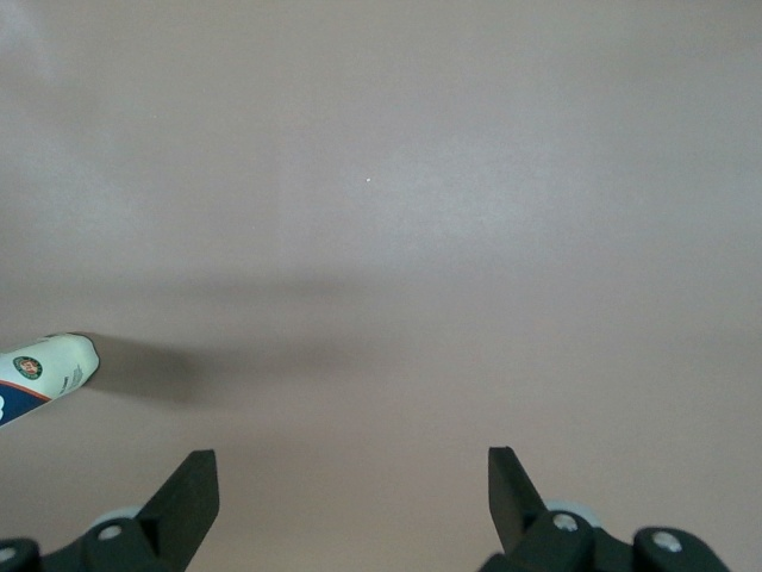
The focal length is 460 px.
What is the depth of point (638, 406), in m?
0.611
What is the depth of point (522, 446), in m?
0.615
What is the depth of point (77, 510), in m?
0.615
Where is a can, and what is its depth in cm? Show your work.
Location: (43, 370)
Endpoints: (26, 343), (53, 399)
Size in pixels = √((53 - 26)² + (399 - 343)²) = 62 px
Actual size ≈ 6.8 cm
Distance = focal length × actual size / size in pixels = 460 × 6.8 / 62 = 50.5 cm
